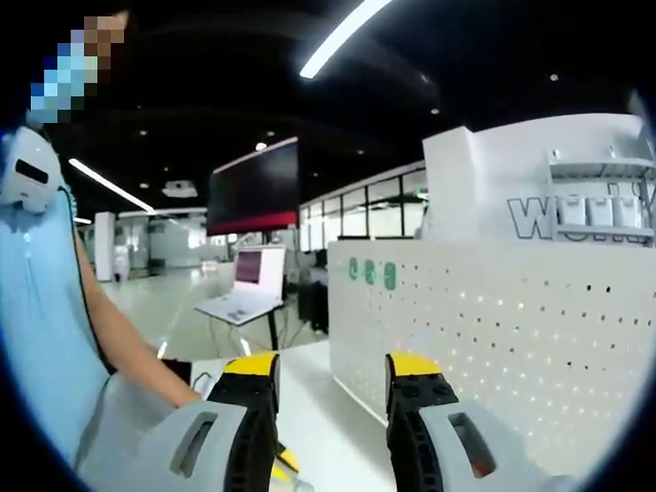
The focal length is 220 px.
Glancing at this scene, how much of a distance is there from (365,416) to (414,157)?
3.772m

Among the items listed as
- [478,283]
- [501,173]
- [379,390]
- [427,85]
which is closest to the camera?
[478,283]

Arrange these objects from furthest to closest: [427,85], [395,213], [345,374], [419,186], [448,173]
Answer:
[395,213], [419,186], [448,173], [427,85], [345,374]

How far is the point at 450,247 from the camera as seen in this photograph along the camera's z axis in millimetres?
235

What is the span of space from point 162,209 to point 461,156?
6.232 m

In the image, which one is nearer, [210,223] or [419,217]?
[210,223]

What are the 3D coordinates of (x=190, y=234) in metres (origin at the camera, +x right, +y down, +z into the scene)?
(-3.454, -0.475, 4.477)

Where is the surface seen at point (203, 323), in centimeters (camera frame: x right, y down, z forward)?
(-191.7, 104.2, 272.0)

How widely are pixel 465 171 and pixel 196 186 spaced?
200.28 inches

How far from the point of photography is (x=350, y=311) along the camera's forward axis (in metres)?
0.439

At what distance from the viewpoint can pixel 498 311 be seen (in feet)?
0.581

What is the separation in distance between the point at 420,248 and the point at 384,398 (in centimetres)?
29.3

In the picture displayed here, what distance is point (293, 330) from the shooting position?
8.788ft

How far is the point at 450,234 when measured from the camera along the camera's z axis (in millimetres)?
2394

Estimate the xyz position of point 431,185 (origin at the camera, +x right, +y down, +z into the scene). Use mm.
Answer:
(1322, -916, 2585)

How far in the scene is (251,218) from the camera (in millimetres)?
822

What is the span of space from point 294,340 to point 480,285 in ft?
8.080

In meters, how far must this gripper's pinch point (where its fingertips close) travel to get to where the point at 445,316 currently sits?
0.177

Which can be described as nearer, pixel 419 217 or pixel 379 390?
pixel 379 390

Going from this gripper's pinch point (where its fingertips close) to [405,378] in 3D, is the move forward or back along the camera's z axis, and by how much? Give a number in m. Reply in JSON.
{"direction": "back", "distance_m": 0.049}

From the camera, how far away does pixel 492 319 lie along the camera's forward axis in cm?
18.3

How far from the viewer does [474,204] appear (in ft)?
6.854

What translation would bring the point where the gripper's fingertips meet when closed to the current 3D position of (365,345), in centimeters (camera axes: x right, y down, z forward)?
(5.5, 12.6, 27.0)

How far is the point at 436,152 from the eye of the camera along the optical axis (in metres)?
2.441

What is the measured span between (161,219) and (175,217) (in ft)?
1.465

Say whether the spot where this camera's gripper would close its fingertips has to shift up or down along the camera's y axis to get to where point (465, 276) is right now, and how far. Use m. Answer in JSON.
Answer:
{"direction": "up", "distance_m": 0.029}

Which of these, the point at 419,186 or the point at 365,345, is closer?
the point at 365,345
